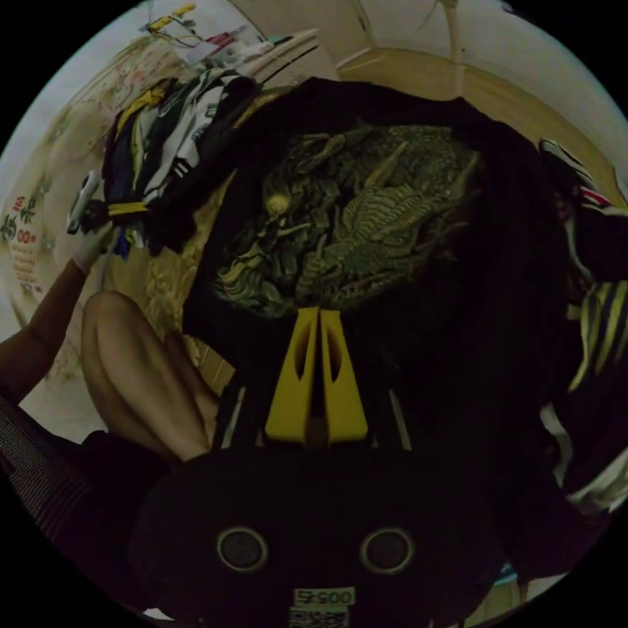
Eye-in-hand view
Q: What's the distance from my viewpoint to the point at (181, 409) in cm? Number only.
A: 38.7
Q: how far away is the point at (355, 183) from the camera in this shot
In cm, please. Number only.
A: 34.8
Q: Tell me the distance from the viewpoint to the point at (204, 434). In cm, please. Number only.
A: 37.4
Q: Not the pixel distance, the real one: how far is the point at (204, 434) from the point at (201, 421) in cm? Number only.
A: 3.4
Q: Where along the depth axis is the point at (211, 234), counting from the camera in cm? Number only.
A: 47.2
Q: Say the depth of the point at (201, 421). In cm, please. Number only.
A: 39.4
Q: i need the depth for the point at (273, 287)
In cm, please. Number only.
A: 39.5
